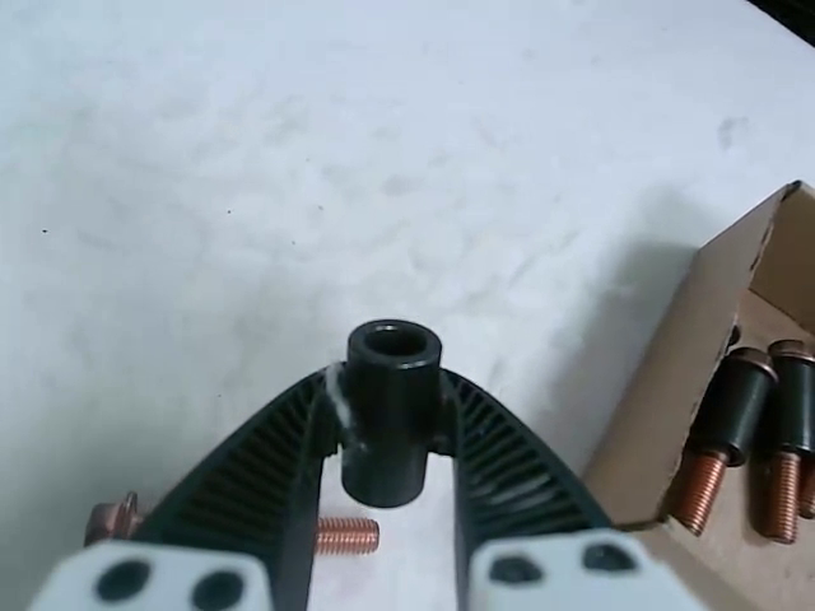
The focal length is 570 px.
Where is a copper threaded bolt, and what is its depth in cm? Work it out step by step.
Location: (706, 474)
Opposite edges: (684, 484), (715, 496)
Apparent size = √((715 - 684)² + (496 - 484)²) = 33 px
Real size ≈ 1.1 cm
Distance = focal length × real size / apparent size = 570 × 1.1 / 33 = 19.0 cm
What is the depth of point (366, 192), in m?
0.239
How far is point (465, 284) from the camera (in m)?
0.229
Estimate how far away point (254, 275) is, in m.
0.209
